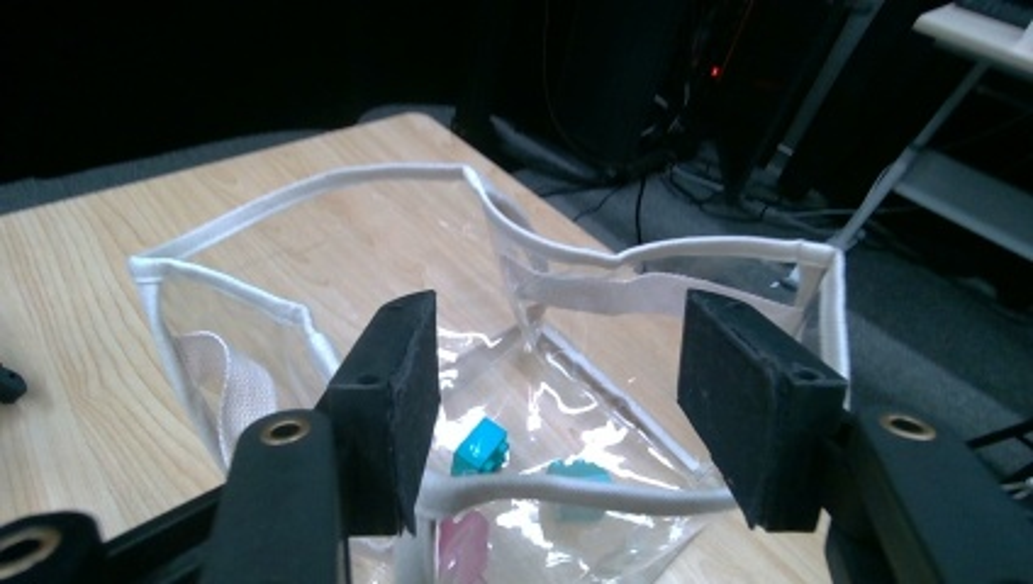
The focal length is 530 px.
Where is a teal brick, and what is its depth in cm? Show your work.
Location: (481, 444)
Endpoints: (459, 446), (507, 446)
Size in pixels = 507 - 459 = 48 px
Physical size ≈ 3.0 cm
Distance = focal length × physical size / size in pixels = 530 × 3.0 / 48 = 33.1 cm
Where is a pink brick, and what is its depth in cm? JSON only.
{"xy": [456, 541], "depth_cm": 30.1}
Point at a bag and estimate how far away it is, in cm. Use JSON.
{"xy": [244, 329], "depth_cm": 21.9}
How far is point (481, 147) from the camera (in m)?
1.76
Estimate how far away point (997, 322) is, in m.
1.68
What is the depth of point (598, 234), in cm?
165.5
